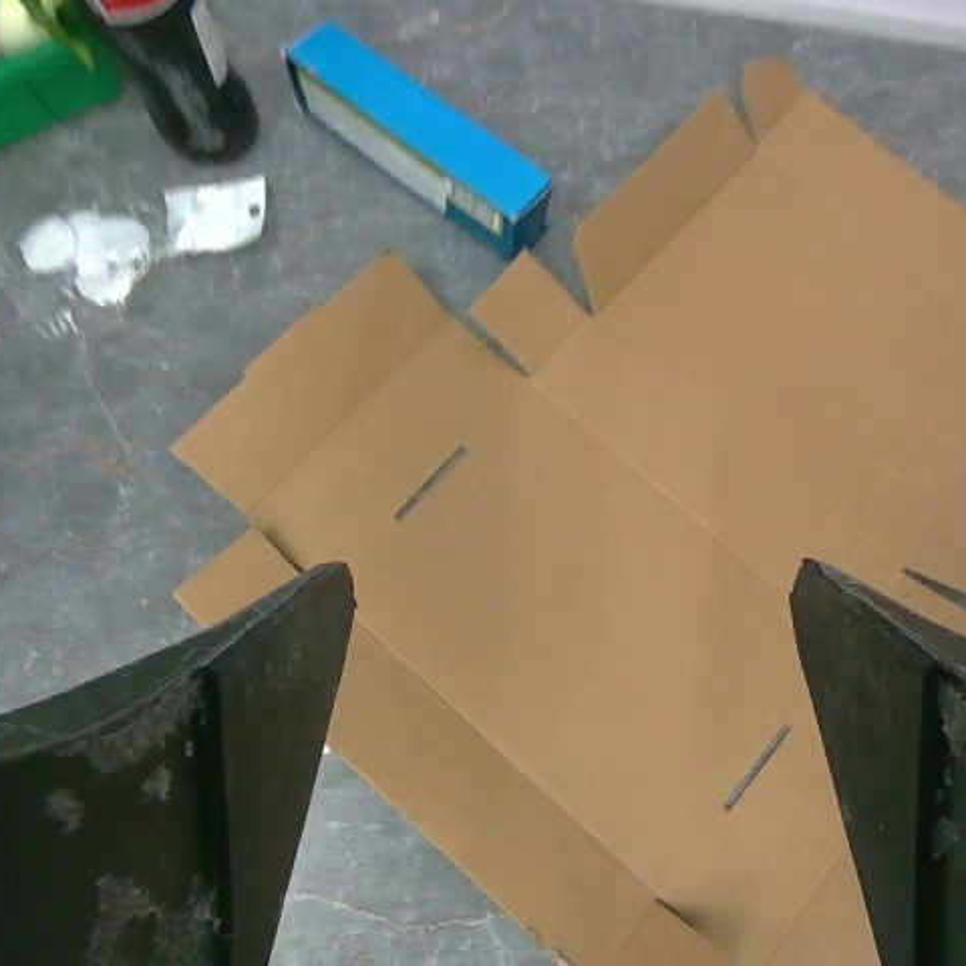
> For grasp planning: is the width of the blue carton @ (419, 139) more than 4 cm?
Yes
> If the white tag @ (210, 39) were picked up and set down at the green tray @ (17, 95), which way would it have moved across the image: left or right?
Left
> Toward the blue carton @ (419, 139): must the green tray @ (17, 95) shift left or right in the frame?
Right
